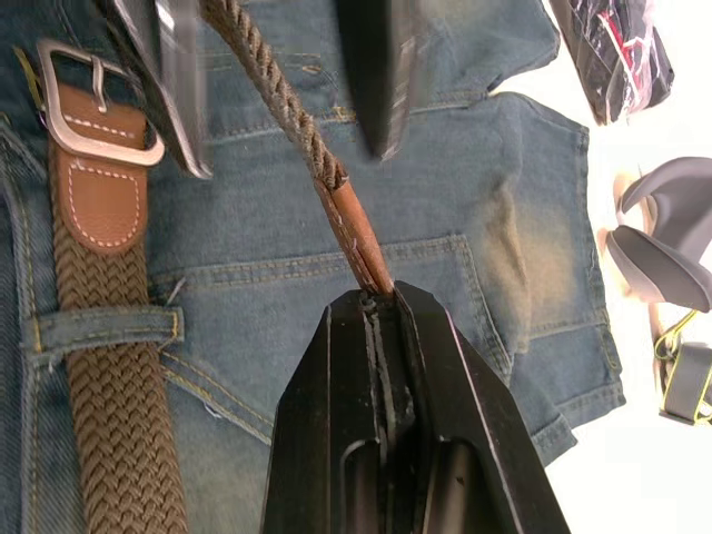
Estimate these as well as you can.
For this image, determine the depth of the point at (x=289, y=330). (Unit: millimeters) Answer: 221
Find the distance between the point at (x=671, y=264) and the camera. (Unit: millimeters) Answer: 435
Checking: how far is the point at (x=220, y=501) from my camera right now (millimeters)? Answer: 188
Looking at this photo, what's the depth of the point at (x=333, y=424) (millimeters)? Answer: 56
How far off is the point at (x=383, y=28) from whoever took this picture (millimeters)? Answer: 86
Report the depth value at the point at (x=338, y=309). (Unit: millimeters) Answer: 80
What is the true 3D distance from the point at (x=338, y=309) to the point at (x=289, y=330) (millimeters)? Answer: 146
